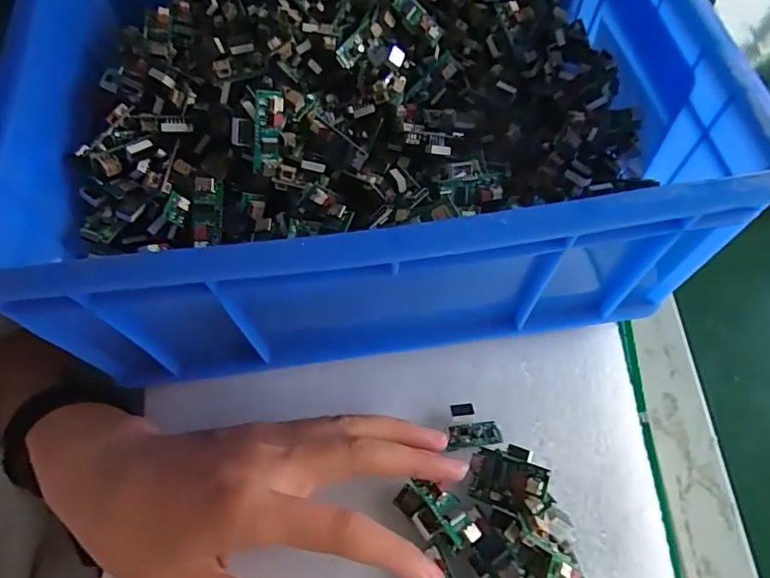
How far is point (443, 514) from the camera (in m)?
0.246
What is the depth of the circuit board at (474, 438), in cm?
27.7
